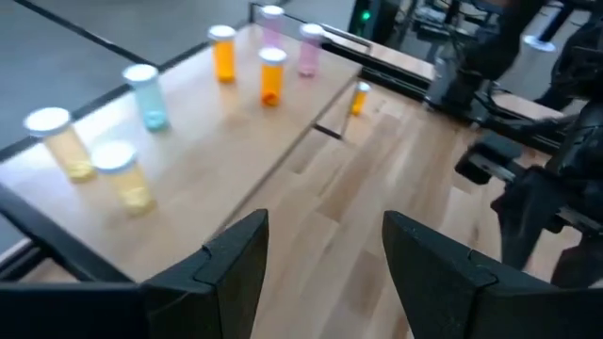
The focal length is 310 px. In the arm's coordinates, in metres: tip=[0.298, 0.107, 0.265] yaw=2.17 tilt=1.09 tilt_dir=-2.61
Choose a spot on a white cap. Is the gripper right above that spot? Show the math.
White cap: at (47, 121)
Spot straight below the gripper: (296, 332)
Offset right in the image ≈ -0.190 m
Offset up in the image ≈ 0.117 m
Image right, in the arm's axes = (cos(yaw), sin(yaw)) = (cos(2.17), sin(2.17)) = (-0.564, 0.826)
Image up, in the arm's axes = (-sin(yaw), cos(yaw)) = (-0.826, -0.564)
Move = offset right × image right + offset up × image up = -0.190 × (-0.564, 0.826) + 0.117 × (-0.826, -0.564) = (0.011, -0.223) m
Target = tip + move = (0.298, 0.107) + (0.011, -0.223) = (0.309, -0.116) m
Length of the move = √(0.011² + (-0.223)²) = 0.223 m
Lined up (within 0.02 m)? 0.223 ≥ 0.02, so no
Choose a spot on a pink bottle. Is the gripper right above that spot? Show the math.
Pink bottle: at (268, 14)
Spot straight below the gripper: (296, 332)
Offset right in the image ≈ -0.047 m
Offset up in the image ≈ 0.357 m
Image right, in the arm's axes = (cos(yaw), sin(yaw)) = (cos(2.17), sin(2.17)) = (-0.564, 0.826)
Image up, in the arm's axes = (-sin(yaw), cos(yaw)) = (-0.826, -0.564)
Move = offset right × image right + offset up × image up = -0.047 × (-0.564, 0.826) + 0.357 × (-0.826, -0.564) = (-0.268, -0.240) m
Target = tip + move = (0.298, 0.107) + (-0.268, -0.240) = (0.030, -0.133) m
Length of the move = √((-0.268)² + (-0.240)²) = 0.360 m
Lined up (within 0.02 m)? 0.360 ≥ 0.02, so no
